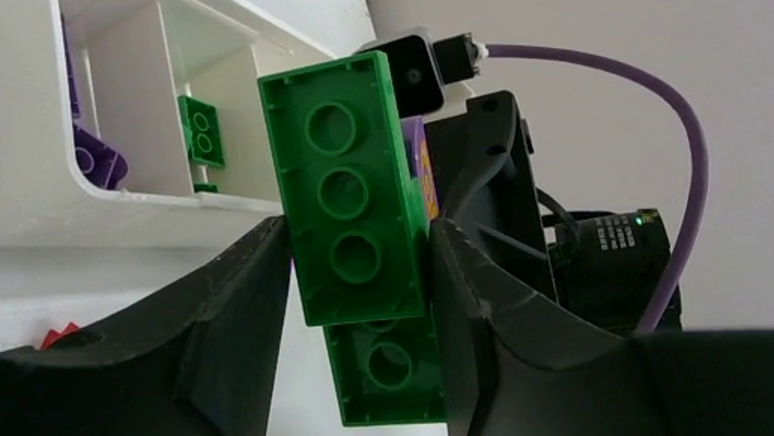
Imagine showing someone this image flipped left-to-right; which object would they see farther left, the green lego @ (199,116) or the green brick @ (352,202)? The green brick
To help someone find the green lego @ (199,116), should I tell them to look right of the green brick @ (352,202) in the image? No
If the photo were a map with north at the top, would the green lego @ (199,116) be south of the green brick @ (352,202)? No
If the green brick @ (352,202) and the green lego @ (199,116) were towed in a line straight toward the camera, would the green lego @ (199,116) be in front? No
